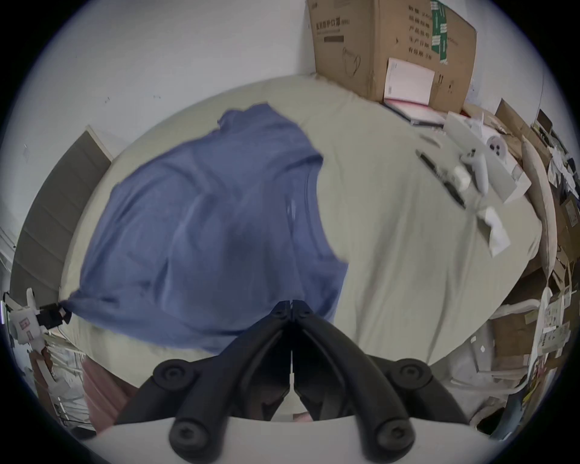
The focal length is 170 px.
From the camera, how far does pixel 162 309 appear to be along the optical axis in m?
0.176

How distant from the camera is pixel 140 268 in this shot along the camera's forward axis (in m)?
0.214

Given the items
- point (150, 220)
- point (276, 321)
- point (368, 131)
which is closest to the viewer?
point (276, 321)

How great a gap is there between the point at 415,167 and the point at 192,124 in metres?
0.677

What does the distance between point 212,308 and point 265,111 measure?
1.587 ft

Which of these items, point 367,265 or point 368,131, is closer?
point 367,265

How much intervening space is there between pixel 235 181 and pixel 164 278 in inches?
7.40

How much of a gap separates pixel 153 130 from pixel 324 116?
3.011ft

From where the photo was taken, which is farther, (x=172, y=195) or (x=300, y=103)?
(x=300, y=103)

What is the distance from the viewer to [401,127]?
302mm

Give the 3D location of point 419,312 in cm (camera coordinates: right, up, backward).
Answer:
(14.0, -8.7, -13.7)

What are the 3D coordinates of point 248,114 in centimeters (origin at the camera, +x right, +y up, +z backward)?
(-11.9, 34.1, -41.0)

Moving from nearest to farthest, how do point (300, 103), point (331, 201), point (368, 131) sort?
point (331, 201)
point (368, 131)
point (300, 103)

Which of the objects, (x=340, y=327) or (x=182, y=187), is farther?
(x=182, y=187)

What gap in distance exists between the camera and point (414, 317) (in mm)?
136

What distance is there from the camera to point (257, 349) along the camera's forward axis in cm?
6.0

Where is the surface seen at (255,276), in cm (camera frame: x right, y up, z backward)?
(-3.9, -5.0, -18.6)

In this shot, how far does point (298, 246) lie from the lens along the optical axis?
0.197 m

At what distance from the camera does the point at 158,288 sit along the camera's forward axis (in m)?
0.191

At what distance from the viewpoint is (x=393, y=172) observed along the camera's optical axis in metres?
0.234

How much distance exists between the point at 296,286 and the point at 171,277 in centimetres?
17.4

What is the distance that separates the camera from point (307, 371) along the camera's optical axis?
0.071m

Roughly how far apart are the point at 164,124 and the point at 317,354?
1049mm
